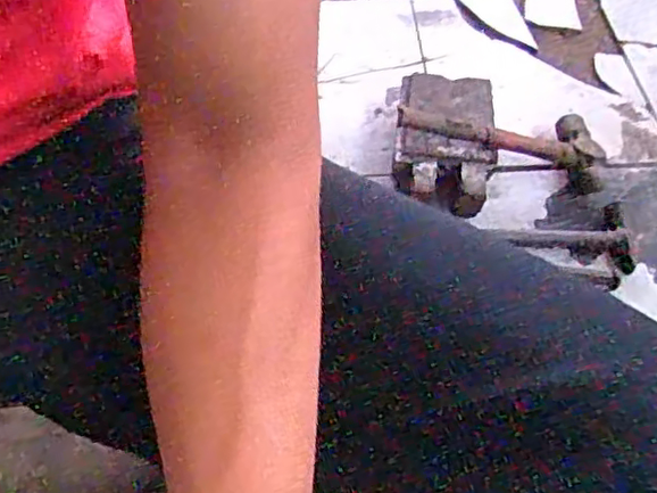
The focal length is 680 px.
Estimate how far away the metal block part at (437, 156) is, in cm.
89.0
